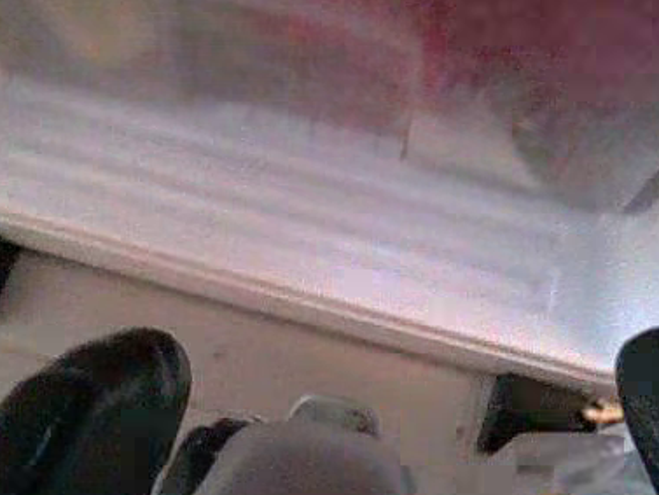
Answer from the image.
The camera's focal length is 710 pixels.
Question: Does point (527,69) or point (388,389) sit farther from the camera?
Answer: Point (388,389).

Question: i need the depth for point (416,406)
A rough figure will do.
Answer: Approximately 562 millimetres.

Question: Need depth of point (432,310) from the camera. A rough figure will do.
Answer: Approximately 498 millimetres.

Question: Give me the range from the camera to point (352,396). A rough figure will do.
Answer: Approximately 565 millimetres.

